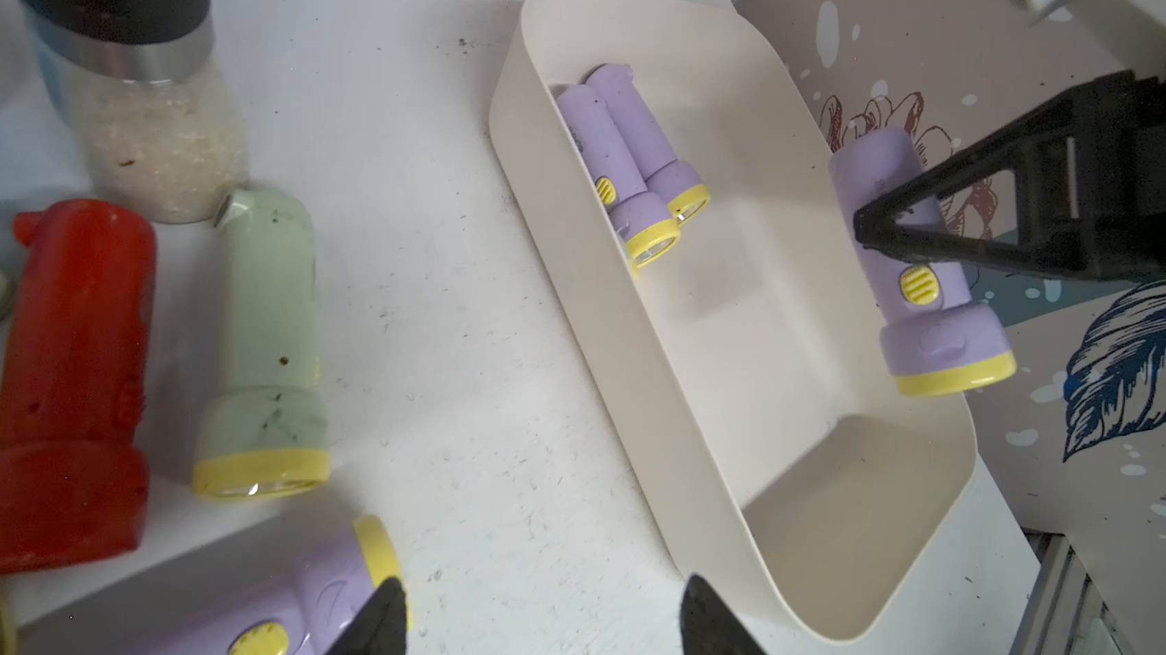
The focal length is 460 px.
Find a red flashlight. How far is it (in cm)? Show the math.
Location: (47, 507)
Edge pixels: (32, 569), (118, 207)
Apparent span = sqrt((118 - 32)^2 + (569 - 207)^2) = 372 px
Real span: about 11.8 cm
Distance = focal length * real span / apparent span = 460 * 11.8 / 372 = 14.6 cm
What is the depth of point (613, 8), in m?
0.31
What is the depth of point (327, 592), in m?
0.16
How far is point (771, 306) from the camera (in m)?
0.39
